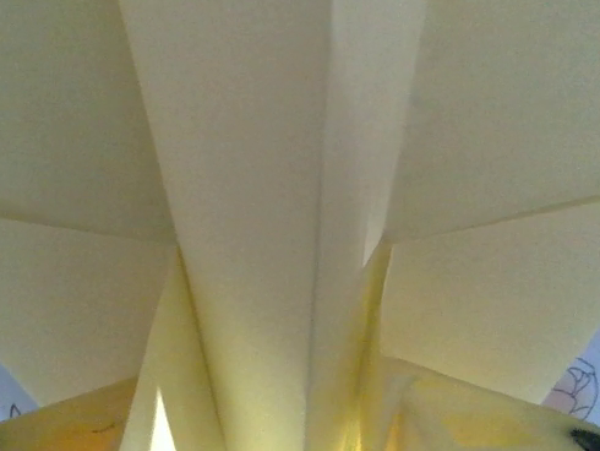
distance from the plane at (241, 159) to point (331, 330)? In centimetres, please. Return JSON.
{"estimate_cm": 3.4}
From where the camera is, is point (511, 273) the more distant one compared to point (287, 68)? Return JSON.
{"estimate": true}
Say how far point (88, 167) is from point (287, 68). In centimetres, please. Return JSON.
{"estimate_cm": 4.0}
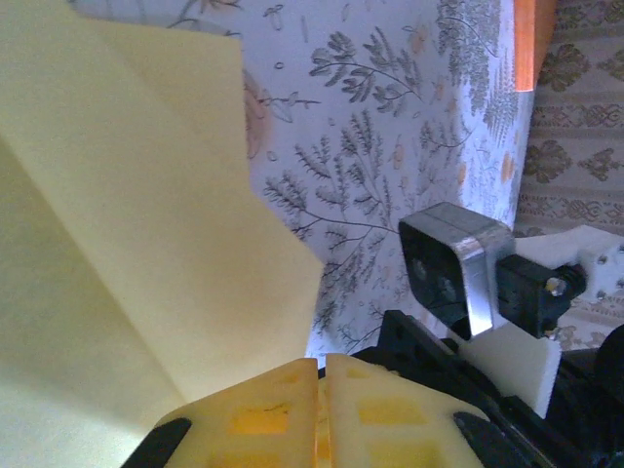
distance from point (531, 23) to the paper at (146, 243)? In centimetres, please. Return JSON.
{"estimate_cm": 42.9}
From where the camera is, is point (452, 326) the more distant one compared to point (80, 293)? Return JSON.
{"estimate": true}
Say how far point (452, 326) is from point (98, 259). In centimetres, please. Return JSON.
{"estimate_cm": 12.0}
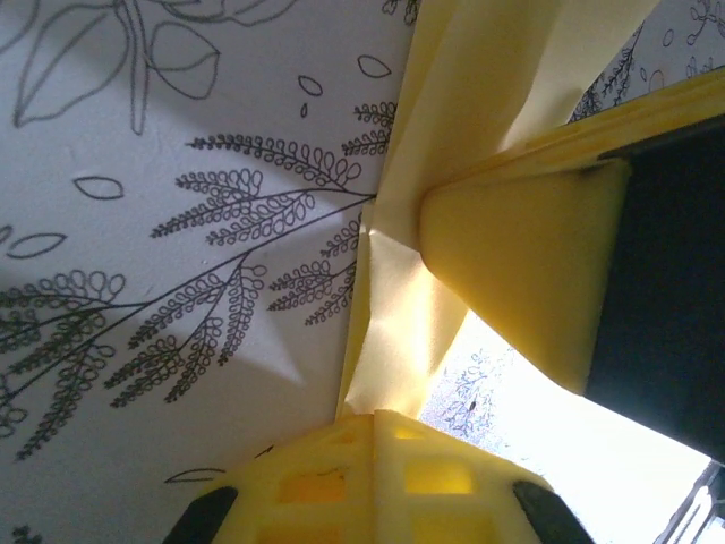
distance from the paper at (397, 330) to point (679, 438)? In centimetres, please. Return JSON.
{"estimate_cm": 5.0}
From where the camera is, is point (314, 359) the more distant one compared to point (34, 490)? Return JSON.
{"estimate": true}
Say how far point (114, 324) is from point (625, 117). In centimetres, please. Return JSON.
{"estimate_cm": 8.7}
